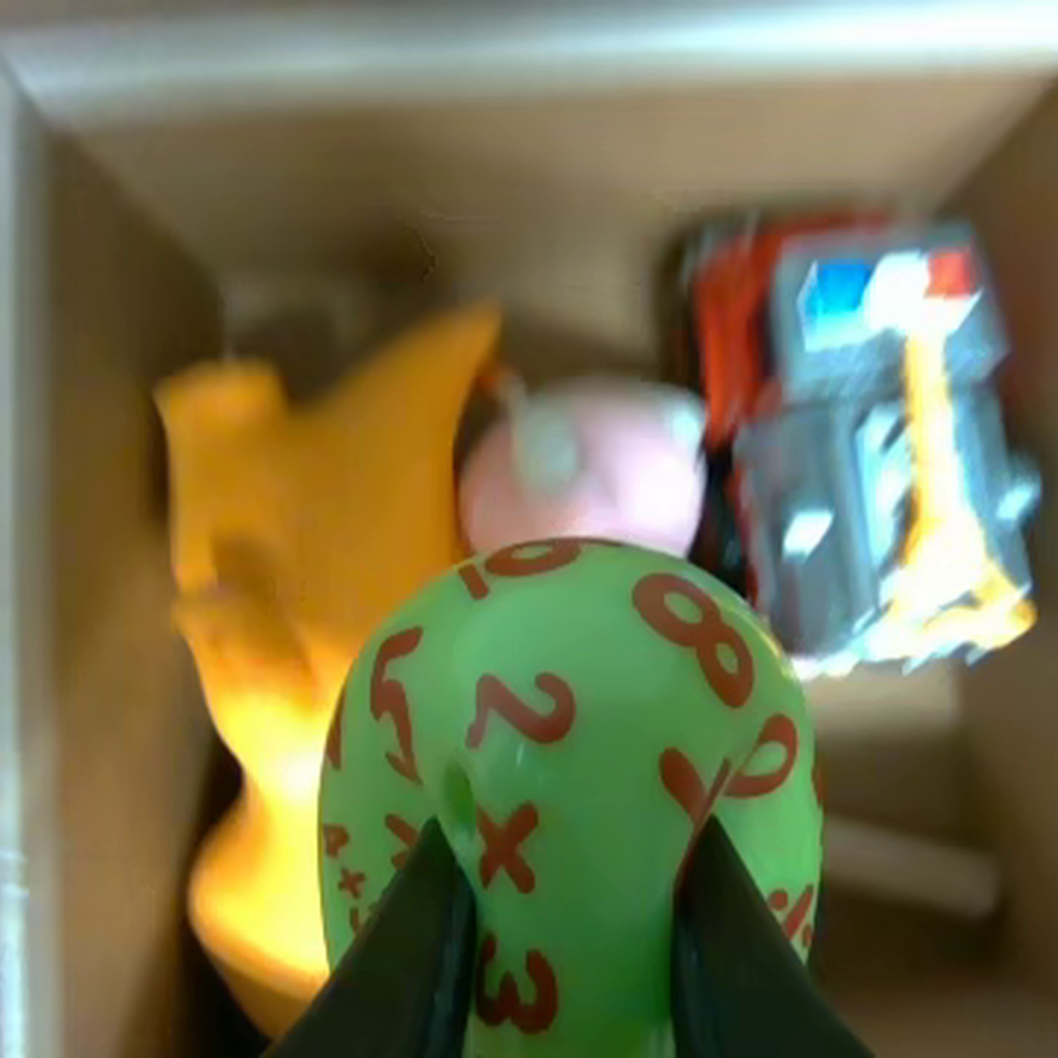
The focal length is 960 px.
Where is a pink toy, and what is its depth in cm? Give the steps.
Pixel: (583, 468)
Endpoints: (469, 463), (704, 467)
Span in pixels = sqrt((704 - 469)^2 + (467 - 463)^2) = 235 px
True span: about 5.1 cm
Depth = focal length * true span / span in pixels = 960 * 5.1 / 235 = 20.8 cm
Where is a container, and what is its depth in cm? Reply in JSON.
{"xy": [471, 151], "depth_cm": 19.7}
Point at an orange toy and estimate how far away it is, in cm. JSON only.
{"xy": [315, 486], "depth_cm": 19.0}
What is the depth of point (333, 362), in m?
0.248
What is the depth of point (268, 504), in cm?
18.9
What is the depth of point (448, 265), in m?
0.246
